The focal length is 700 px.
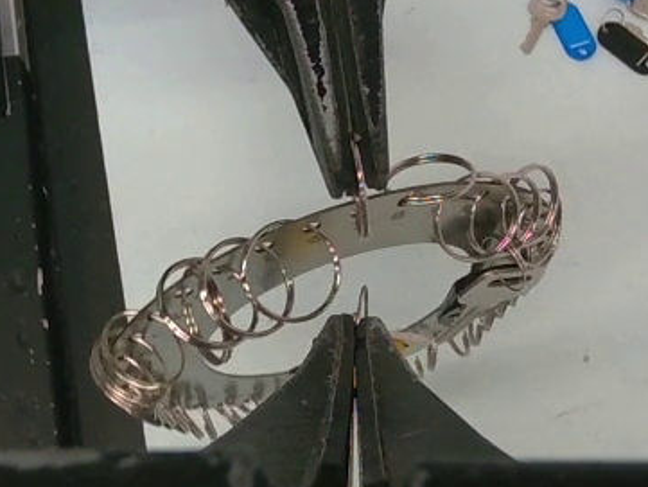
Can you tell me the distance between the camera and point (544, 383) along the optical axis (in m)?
0.392

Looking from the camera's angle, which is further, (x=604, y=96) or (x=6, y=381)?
(x=604, y=96)

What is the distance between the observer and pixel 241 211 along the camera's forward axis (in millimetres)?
422

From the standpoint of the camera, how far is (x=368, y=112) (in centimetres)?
15.1

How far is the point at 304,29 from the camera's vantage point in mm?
142

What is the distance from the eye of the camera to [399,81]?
0.460 m

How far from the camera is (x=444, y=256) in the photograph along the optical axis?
41.7cm

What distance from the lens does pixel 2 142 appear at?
0.424m

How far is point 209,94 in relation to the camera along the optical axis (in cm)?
45.0

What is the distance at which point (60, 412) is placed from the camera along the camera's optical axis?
1.219ft

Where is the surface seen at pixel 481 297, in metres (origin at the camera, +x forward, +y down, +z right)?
(0.194, 0.015, 0.044)

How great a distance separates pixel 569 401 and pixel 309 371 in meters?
0.322

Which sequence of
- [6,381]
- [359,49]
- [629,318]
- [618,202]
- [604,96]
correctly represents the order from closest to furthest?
[359,49], [6,381], [629,318], [618,202], [604,96]

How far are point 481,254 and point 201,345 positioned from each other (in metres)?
0.076

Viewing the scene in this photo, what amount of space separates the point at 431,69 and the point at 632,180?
15.0 centimetres

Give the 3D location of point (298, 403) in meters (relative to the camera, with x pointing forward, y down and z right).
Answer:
(0.095, 0.022, -0.003)

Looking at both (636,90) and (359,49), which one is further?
(636,90)

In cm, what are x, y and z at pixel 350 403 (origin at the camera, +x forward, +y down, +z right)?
(9.7, 2.2, 0.4)

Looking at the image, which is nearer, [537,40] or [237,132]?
[237,132]

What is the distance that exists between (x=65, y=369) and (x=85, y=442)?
1.63 inches

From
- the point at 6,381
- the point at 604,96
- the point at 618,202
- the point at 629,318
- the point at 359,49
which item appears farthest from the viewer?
the point at 604,96

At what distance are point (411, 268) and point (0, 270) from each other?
0.757 ft
